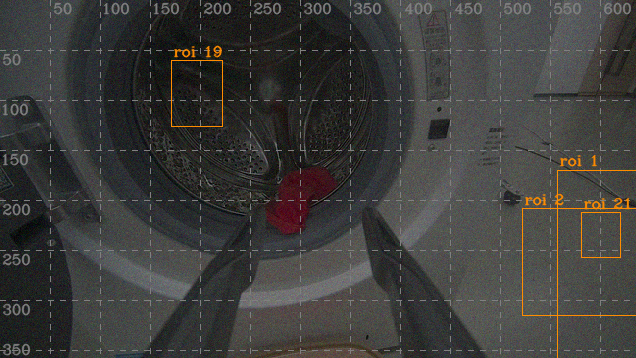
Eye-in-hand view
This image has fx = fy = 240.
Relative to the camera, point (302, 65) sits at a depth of 51 centimetres.
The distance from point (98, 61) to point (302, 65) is 39 centimetres.
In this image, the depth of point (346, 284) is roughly 32 centimetres.
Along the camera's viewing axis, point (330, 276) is 32 centimetres out.
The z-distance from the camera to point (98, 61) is 19 centimetres.
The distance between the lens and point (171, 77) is 50 centimetres.
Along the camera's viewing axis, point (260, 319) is 34 centimetres out.
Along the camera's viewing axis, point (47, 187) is 21 centimetres out.
